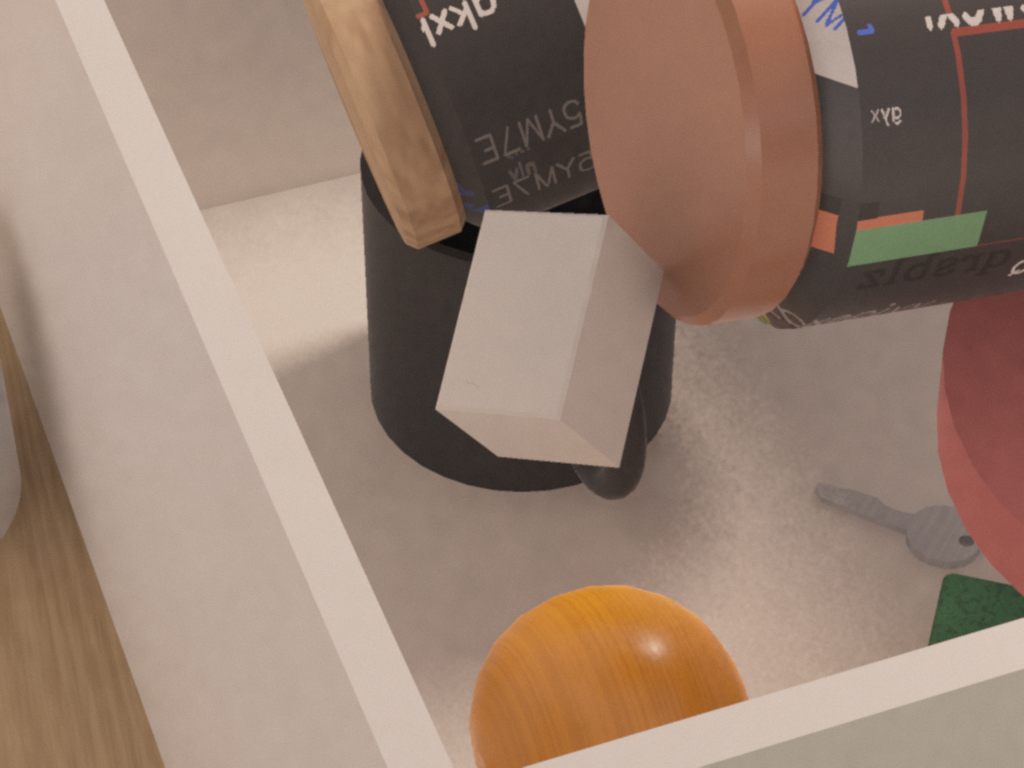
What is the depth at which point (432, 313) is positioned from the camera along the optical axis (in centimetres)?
66.8

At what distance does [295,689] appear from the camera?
42.3 cm

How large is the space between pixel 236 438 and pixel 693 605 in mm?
276

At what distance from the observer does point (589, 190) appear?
637 mm

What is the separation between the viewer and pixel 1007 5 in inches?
18.93

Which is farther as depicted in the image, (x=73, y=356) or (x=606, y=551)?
(x=606, y=551)

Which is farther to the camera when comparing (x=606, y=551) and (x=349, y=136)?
(x=349, y=136)

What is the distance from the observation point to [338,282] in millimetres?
762

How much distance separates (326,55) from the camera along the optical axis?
647 mm

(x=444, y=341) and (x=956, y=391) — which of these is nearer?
(x=956, y=391)

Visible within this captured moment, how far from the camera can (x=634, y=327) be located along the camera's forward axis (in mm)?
503

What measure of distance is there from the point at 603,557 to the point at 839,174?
8.99 inches

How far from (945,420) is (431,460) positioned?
185 mm

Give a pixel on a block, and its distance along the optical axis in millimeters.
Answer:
(551, 337), 486 millimeters

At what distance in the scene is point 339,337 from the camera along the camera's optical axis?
745mm

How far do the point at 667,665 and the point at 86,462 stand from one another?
0.155 meters

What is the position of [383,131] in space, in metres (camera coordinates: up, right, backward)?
(0.057, -0.029, -0.604)

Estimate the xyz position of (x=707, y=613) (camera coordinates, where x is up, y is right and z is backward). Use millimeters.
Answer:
(-57, 49, -672)
